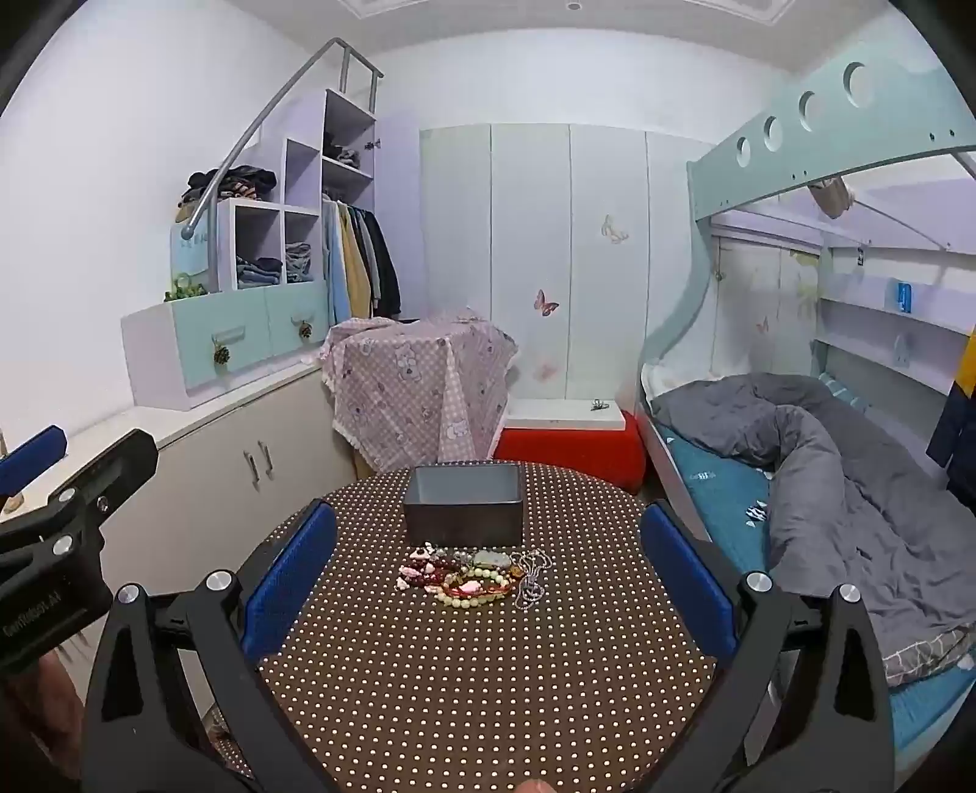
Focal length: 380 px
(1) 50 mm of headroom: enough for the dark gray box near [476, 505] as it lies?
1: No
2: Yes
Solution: 1: No
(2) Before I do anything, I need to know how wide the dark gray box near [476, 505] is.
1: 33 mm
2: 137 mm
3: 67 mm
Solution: 2: 137 mm
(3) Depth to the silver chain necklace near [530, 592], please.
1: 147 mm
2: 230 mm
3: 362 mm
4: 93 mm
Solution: 3: 362 mm
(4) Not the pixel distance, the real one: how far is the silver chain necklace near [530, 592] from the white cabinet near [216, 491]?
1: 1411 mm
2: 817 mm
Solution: 2: 817 mm
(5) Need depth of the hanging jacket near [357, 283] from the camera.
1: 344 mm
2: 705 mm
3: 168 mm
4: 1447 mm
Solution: 4: 1447 mm
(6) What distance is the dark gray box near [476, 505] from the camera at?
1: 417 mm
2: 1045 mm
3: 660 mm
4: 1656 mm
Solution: 1: 417 mm
